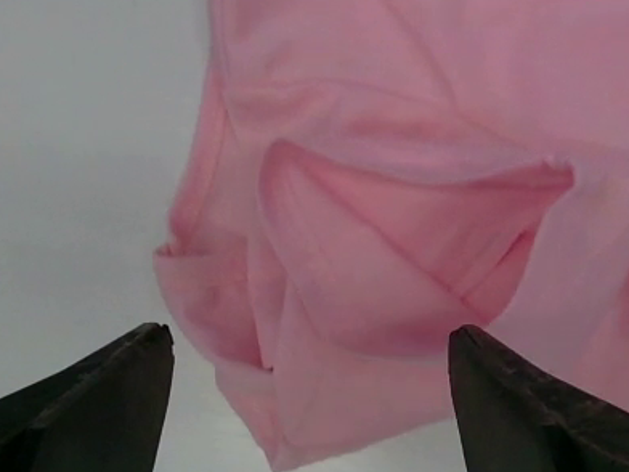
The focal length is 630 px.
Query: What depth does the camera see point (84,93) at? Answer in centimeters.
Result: Around 29.8 cm
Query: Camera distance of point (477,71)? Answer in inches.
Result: Around 9.9 in
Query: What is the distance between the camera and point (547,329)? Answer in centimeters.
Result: Around 20.2 cm
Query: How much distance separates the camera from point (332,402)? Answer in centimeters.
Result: Around 23.7 cm
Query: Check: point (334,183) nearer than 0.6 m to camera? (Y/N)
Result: Y
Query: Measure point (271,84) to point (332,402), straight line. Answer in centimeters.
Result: Around 13.4 cm
